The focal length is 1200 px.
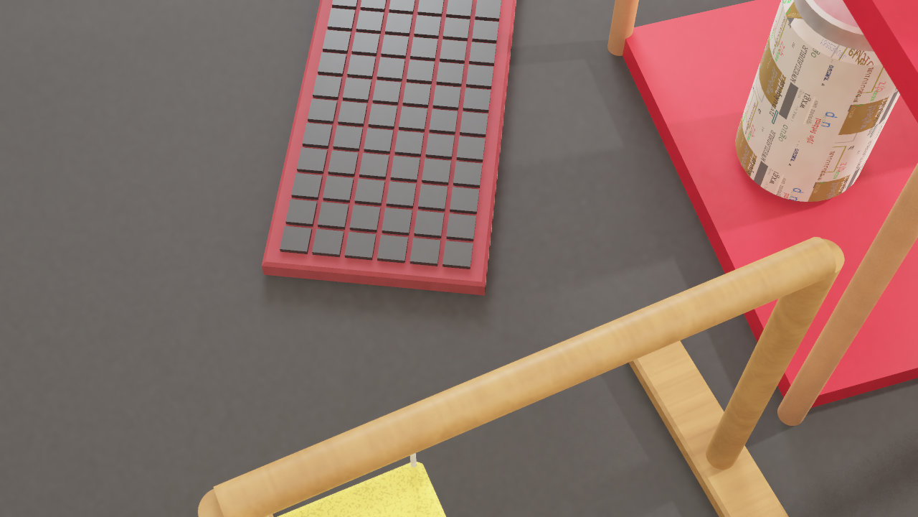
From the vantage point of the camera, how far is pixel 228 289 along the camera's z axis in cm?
69.9

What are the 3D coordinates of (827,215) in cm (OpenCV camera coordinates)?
(21.8, -2.5, 70.7)

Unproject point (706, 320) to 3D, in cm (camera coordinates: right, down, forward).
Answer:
(9.1, 2.3, 44.1)

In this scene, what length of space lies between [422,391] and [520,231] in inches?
4.72

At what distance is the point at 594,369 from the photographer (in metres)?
0.431

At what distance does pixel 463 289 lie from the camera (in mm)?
692

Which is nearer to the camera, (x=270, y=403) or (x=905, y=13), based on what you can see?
(x=905, y=13)

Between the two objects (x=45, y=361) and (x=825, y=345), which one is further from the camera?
(x=45, y=361)

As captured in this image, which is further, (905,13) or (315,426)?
(315,426)

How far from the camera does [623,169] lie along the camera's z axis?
744 millimetres

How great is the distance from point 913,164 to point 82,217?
505 millimetres

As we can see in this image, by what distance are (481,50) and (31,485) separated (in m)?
0.375

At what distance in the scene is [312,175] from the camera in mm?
720

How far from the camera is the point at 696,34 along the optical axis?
77.9 centimetres

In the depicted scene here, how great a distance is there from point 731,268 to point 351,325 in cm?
22.2

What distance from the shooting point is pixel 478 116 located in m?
0.743

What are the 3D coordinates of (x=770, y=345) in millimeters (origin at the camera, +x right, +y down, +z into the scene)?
(134, 37, 513)

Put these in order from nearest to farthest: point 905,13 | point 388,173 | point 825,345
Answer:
point 905,13 → point 825,345 → point 388,173

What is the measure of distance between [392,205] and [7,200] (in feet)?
0.777

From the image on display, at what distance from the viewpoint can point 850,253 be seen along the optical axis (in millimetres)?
694

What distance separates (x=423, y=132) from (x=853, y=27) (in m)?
0.267

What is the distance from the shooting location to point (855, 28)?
586 millimetres

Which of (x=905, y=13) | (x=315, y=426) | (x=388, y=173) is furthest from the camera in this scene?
(x=388, y=173)
